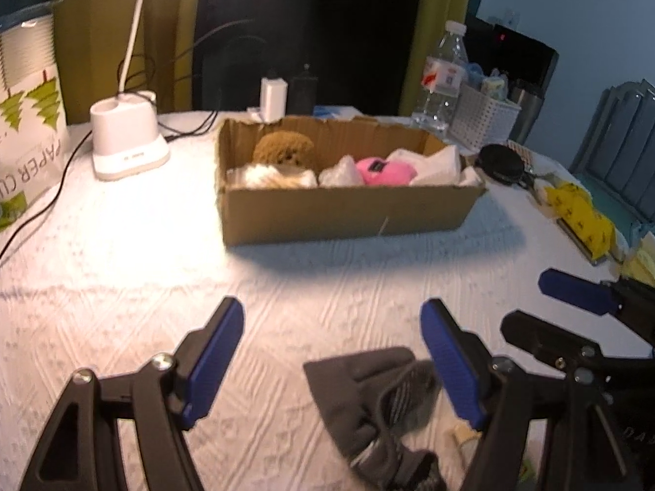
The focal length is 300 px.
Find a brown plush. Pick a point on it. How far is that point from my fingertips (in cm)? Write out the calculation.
Where the fingertips would meet: at (329, 305), depth ≈ 13.1 cm
Brown plush: at (282, 150), depth ≈ 29.6 cm
Forward = object depth − fingertip depth = 29.6 − 13.1 = 16.5 cm
Right of the fingertips ≈ -4.7 cm
Down from the fingertips ≈ -11.2 cm
Distance = √(forward² + right² + down²) = √(16.5² + (-4.7)² + (-11.2)²) = 20.5 cm
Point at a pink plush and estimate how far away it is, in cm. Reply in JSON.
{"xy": [383, 169], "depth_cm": 31.9}
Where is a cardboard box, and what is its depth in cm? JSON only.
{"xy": [346, 209], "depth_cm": 24.6}
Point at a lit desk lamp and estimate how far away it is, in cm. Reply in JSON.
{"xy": [128, 145], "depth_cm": 31.2}
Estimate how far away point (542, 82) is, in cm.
133.2
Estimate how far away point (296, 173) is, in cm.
29.3
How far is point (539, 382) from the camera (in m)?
0.064
